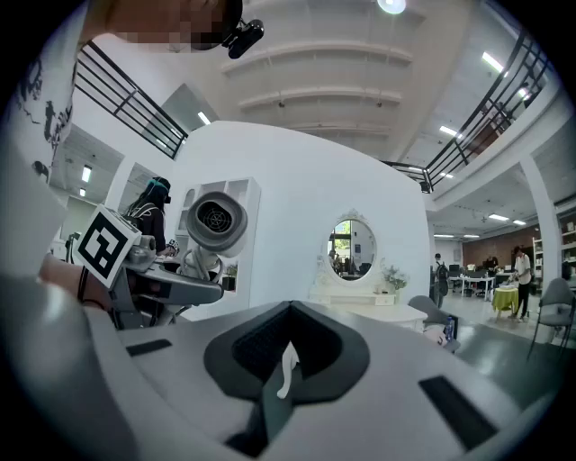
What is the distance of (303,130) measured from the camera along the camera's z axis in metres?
4.44

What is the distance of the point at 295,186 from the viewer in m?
1.45

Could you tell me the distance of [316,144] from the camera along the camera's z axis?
5.096ft

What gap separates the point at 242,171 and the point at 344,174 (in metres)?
1.27

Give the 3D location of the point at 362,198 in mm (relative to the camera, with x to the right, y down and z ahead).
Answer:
(738, -342, 1271)

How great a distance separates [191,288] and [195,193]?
1.75 meters

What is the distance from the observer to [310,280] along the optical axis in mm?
1210

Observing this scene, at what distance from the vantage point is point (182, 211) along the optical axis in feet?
4.66

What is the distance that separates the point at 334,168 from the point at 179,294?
1.64 metres

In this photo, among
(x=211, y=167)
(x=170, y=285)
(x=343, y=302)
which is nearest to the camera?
(x=170, y=285)

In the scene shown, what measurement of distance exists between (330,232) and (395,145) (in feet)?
18.73

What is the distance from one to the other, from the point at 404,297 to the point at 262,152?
91.62 inches

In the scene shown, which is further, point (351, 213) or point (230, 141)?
point (230, 141)

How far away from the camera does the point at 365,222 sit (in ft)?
3.94

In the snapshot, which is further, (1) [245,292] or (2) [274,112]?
(2) [274,112]

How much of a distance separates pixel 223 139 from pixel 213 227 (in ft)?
8.62

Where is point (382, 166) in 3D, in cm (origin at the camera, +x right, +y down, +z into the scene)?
(109.2, -78.1, 133.8)

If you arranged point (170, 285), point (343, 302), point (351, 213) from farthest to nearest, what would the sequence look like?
point (351, 213)
point (343, 302)
point (170, 285)

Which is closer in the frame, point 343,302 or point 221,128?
point 343,302

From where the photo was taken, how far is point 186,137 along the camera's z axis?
2381 mm

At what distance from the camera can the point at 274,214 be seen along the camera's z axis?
1.43m

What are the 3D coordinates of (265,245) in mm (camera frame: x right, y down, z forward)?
(-257, 139, 1389)

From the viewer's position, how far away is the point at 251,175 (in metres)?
1.61
